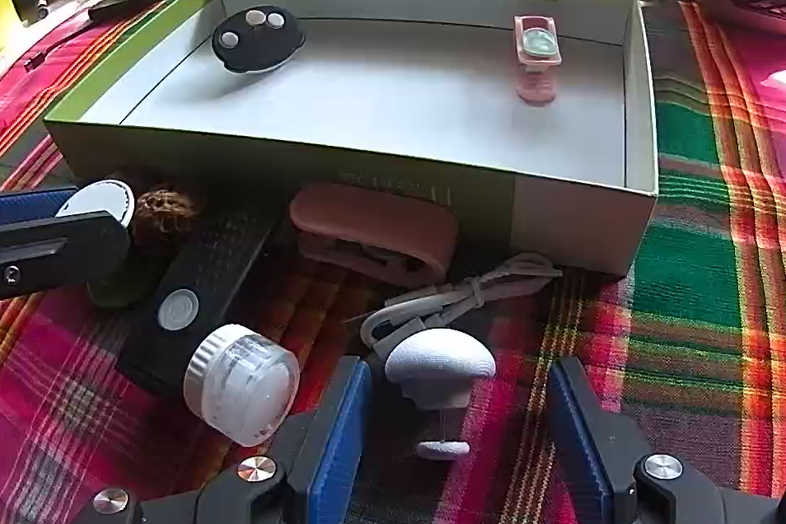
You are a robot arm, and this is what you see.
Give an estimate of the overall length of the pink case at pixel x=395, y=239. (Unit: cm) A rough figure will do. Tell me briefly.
close to 5 cm

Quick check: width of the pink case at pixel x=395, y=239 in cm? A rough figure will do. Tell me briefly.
About 2 cm across.

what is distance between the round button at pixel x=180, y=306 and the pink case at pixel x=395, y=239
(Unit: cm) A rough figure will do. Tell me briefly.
6 cm or so.

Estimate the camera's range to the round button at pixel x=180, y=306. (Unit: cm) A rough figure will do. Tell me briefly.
Around 12 cm.

